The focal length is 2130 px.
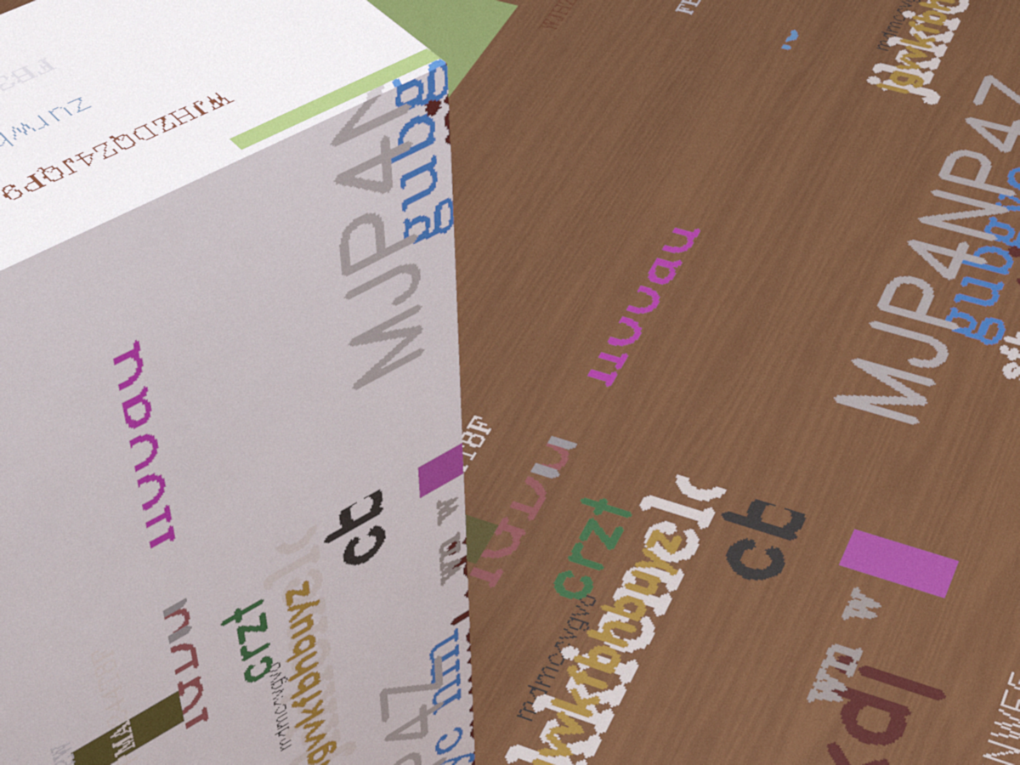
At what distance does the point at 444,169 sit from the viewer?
0.348 meters

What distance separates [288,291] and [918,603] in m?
0.333

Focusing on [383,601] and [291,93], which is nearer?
[291,93]

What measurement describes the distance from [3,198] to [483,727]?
317mm

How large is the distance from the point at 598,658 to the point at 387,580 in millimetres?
217

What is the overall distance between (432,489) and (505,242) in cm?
35.2

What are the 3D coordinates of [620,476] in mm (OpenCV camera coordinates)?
(34, 29, 663)

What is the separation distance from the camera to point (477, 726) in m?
0.595

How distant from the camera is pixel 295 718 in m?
0.412

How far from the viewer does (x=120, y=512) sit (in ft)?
1.134

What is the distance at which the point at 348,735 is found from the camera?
42.7cm

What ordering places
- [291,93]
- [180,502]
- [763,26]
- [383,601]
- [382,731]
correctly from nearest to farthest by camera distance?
[291,93] < [180,502] < [383,601] < [382,731] < [763,26]

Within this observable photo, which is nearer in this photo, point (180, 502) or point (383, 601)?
point (180, 502)

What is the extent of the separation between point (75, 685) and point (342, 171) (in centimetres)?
10.2

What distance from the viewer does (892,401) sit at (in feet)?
2.246

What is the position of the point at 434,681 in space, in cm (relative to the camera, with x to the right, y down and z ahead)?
(-1.5, 6.1, 43.6)

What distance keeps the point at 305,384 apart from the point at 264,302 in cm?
2.3

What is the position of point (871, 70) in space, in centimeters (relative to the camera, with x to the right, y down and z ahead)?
(13.8, -11.9, 81.1)

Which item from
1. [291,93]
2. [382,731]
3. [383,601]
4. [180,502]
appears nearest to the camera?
[291,93]

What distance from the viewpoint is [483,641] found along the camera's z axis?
61.7cm

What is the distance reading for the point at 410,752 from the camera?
44.6 centimetres

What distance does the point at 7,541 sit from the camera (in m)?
0.333
